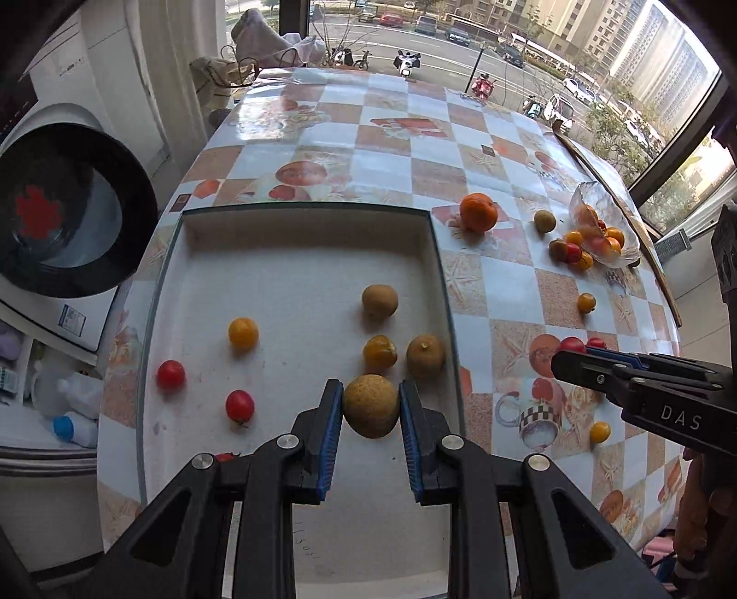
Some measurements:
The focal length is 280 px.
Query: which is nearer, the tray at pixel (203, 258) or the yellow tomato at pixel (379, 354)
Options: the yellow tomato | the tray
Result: the yellow tomato
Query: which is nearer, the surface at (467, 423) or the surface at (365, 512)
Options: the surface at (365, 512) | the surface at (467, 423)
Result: the surface at (365, 512)
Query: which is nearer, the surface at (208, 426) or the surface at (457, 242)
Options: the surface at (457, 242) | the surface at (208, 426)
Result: the surface at (208, 426)
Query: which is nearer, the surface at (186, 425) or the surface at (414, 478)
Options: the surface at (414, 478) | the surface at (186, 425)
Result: the surface at (414, 478)
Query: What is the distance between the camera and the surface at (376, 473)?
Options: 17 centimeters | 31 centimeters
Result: 17 centimeters
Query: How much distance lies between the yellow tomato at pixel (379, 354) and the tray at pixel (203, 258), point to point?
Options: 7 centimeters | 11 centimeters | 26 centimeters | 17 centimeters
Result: 17 centimeters
